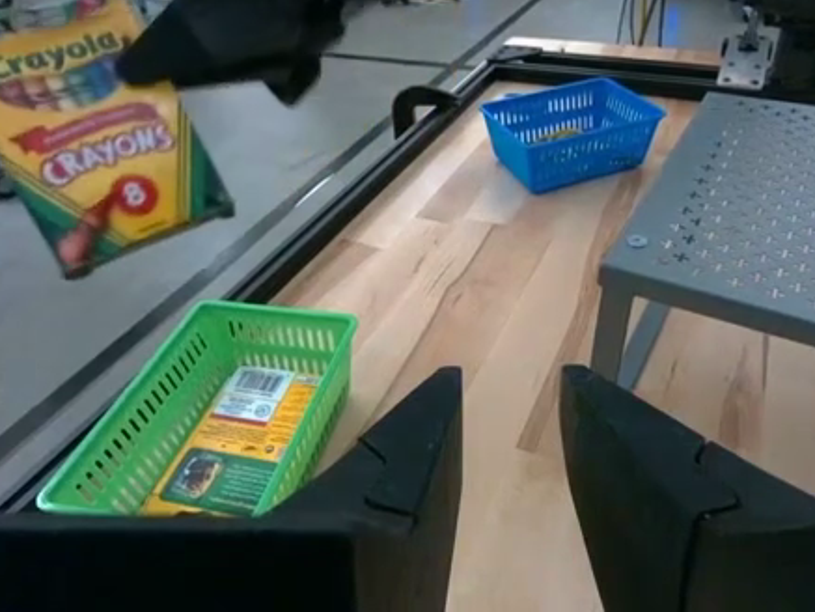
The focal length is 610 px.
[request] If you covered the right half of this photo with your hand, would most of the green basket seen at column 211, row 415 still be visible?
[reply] yes
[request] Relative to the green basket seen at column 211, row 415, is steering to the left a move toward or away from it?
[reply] toward
